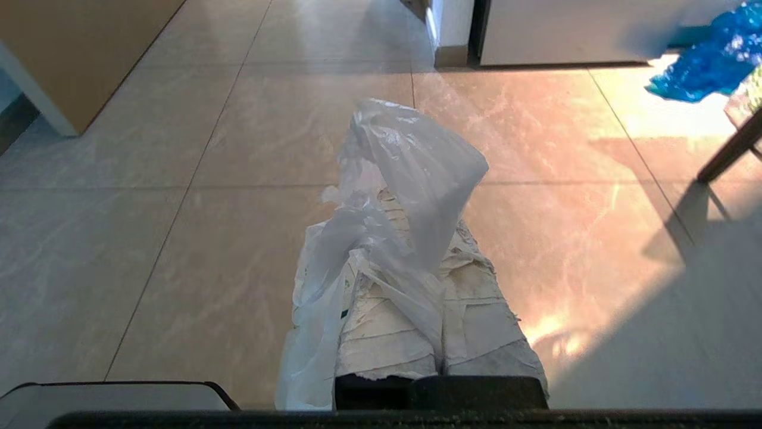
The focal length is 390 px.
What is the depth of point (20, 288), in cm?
82.8
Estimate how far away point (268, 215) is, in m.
0.943
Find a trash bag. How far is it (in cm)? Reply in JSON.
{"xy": [712, 66], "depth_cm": 119.5}
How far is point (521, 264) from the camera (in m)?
0.834
